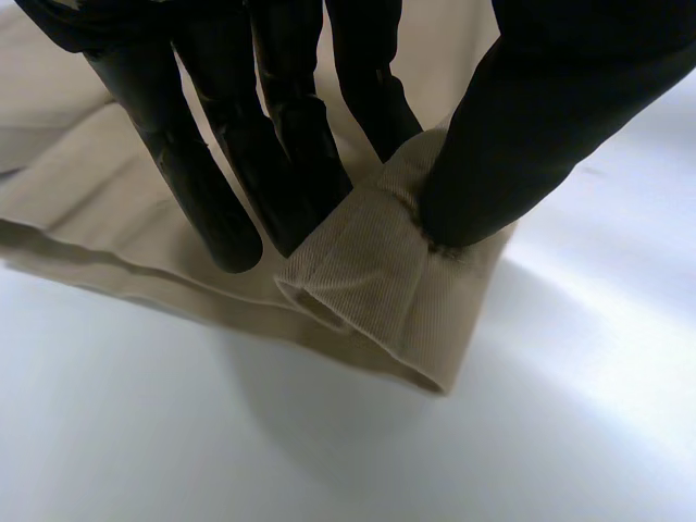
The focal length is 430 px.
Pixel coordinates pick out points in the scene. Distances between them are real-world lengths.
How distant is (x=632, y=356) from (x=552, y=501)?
115 mm

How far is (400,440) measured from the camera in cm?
26.5

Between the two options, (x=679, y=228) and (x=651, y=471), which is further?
(x=679, y=228)

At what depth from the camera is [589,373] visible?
282 millimetres

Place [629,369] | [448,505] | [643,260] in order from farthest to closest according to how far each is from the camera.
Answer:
1. [643,260]
2. [629,369]
3. [448,505]

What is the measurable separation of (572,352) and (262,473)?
0.218 meters

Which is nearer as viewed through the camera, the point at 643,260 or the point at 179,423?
the point at 179,423

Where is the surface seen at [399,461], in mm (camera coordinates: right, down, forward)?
(31, 120, 258)

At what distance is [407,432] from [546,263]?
6.65 inches

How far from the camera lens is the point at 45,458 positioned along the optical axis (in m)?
0.265

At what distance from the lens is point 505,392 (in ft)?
0.913

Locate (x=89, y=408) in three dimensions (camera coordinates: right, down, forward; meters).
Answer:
(-0.173, 0.096, 0.282)

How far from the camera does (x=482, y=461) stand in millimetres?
257

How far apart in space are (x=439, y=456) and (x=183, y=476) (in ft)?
0.513

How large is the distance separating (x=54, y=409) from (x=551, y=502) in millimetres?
317

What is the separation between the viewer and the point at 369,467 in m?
0.257

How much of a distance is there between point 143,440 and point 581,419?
27.8 cm

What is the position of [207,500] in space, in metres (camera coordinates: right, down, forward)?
(-0.084, 0.139, 0.250)

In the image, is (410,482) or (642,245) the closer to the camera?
(410,482)

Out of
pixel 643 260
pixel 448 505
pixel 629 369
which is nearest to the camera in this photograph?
pixel 448 505

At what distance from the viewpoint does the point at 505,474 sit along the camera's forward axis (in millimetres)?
252

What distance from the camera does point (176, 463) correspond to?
0.859 feet

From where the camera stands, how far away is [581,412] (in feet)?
0.884
